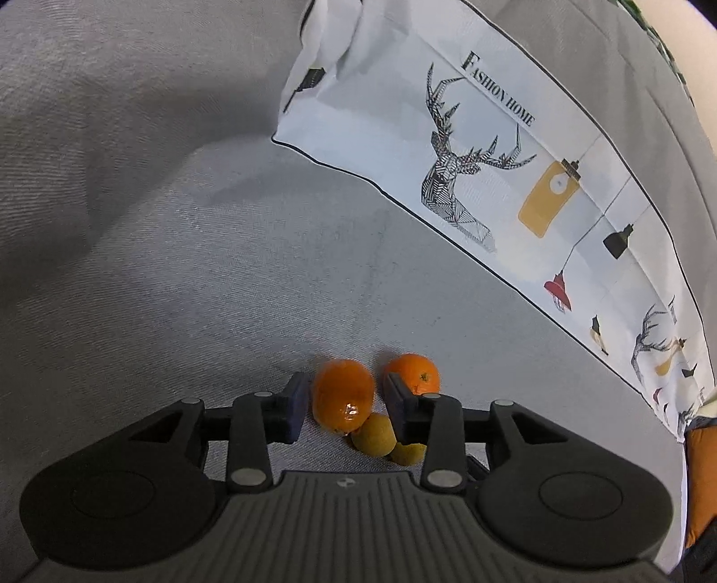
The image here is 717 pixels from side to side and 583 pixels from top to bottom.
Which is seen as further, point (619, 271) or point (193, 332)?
point (619, 271)

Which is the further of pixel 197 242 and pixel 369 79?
pixel 369 79

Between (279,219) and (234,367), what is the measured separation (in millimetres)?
114

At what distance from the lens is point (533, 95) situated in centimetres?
32.8

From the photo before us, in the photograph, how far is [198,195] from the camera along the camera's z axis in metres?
0.195

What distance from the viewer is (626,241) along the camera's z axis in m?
0.414

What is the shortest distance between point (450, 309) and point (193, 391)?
226 mm

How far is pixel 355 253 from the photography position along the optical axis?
0.862 ft

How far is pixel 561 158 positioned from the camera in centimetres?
37.1

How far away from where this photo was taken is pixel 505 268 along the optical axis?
0.393 m

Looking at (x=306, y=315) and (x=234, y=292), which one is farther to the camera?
(x=306, y=315)

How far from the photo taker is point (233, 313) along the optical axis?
0.188 m

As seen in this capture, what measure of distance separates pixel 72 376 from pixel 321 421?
0.135 m

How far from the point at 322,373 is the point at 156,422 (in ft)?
0.356

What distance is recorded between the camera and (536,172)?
0.389 meters

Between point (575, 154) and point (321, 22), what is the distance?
38.4 cm

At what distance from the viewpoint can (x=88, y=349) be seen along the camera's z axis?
129 mm

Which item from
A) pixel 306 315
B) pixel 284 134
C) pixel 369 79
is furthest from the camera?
pixel 369 79

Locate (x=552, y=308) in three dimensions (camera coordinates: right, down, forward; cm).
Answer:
(29.2, 1.2, 41.6)

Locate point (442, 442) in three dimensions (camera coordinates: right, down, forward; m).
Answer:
(0.023, 0.035, 0.075)

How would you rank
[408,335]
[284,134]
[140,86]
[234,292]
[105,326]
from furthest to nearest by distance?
[284,134] > [408,335] > [234,292] > [105,326] > [140,86]

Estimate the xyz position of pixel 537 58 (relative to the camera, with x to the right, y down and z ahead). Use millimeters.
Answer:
(243, -313, 294)

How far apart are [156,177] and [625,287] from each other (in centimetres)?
69.6
